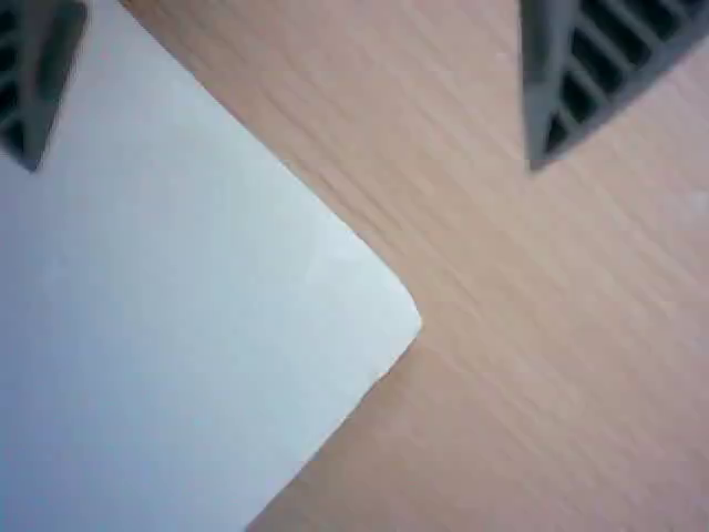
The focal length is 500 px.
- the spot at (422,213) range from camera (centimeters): 21.5
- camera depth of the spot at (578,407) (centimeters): 21.3
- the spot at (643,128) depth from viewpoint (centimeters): 19.9
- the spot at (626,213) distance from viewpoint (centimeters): 20.4
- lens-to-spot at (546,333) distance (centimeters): 21.3
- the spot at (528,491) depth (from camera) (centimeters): 21.9
